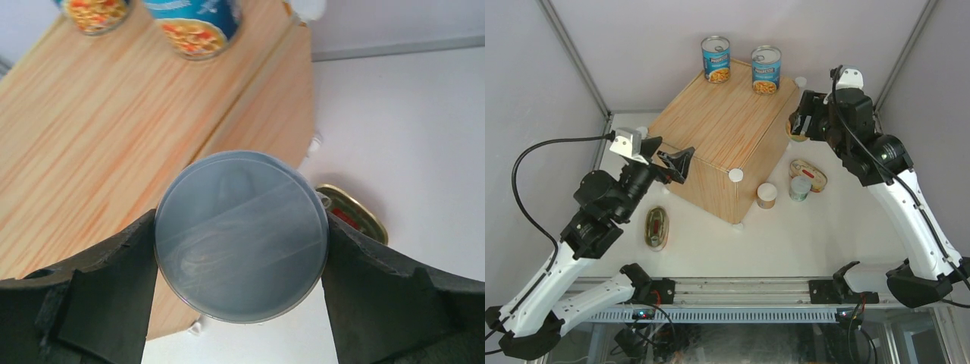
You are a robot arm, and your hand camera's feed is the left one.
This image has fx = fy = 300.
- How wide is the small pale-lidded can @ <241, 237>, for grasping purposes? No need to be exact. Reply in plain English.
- From the image, the width of the small pale-lidded can @ <241, 237> is estimated at 72 millimetres.
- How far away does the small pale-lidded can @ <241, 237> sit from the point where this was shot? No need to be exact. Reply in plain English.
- The distance between the lens and the small pale-lidded can @ <241, 237> is 122 millimetres.
